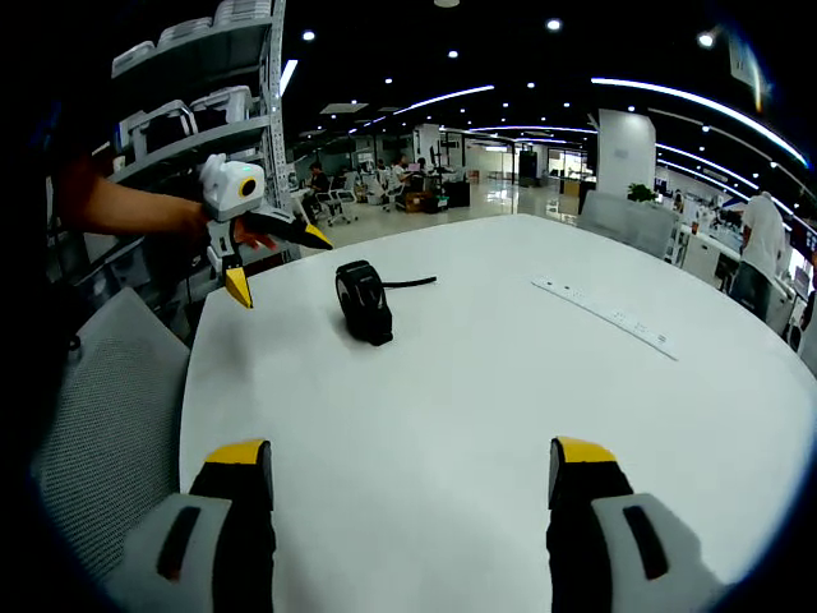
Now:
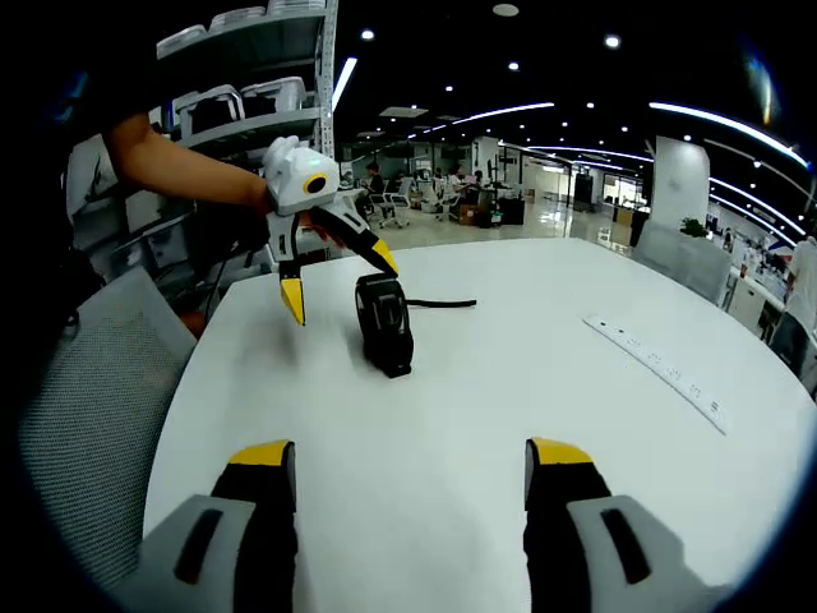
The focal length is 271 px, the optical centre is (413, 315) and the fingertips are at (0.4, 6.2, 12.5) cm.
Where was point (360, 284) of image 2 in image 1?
[340, 272]
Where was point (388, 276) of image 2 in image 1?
[363, 263]
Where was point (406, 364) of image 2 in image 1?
[388, 332]
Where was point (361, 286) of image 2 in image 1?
[342, 274]
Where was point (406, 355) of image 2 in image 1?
[387, 325]
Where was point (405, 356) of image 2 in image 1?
[386, 326]
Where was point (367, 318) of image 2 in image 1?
[349, 300]
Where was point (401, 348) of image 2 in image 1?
[381, 320]
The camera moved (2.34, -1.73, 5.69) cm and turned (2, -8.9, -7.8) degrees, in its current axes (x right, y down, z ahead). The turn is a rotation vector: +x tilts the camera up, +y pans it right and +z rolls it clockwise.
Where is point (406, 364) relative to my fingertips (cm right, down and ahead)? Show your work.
Same point in image 1: (388, 332)
Lens distortion: small
Corrected for the turn = (388, 332) rotated by (-2, 8.9, 7.8) degrees = (427, 341)
Shift in y = 341 − 364 = -23 px
Pixels from centre = 341 − 315 = 26 px
Depth = (focal length × move down − pixels from centre × move ahead) ÷ shift = (271 × (-1.73) − 26 × 5.69) ÷ (-23) = (-468.83 − 147.94) ÷ (-23) = -616.77 ÷ (-23) = 26.8 cm
Right of the camera = (x − centre x) × depth ÷ focal length = (406 − 413) × 26.8 ÷ 271 = -0.7 cm
Down from the camera = (y − centre y) × depth ÷ focal length = (364 − 315) × 26.8 ÷ 271 = 4.8 cm
Offset = (right, down, depth) − fingertips = (-0.7, 4.8, 26.8) − (0.4, 6.2, 12.5) = (-1.1, -1.4, 14.3) cm
Is that point where the fingertips would close? no
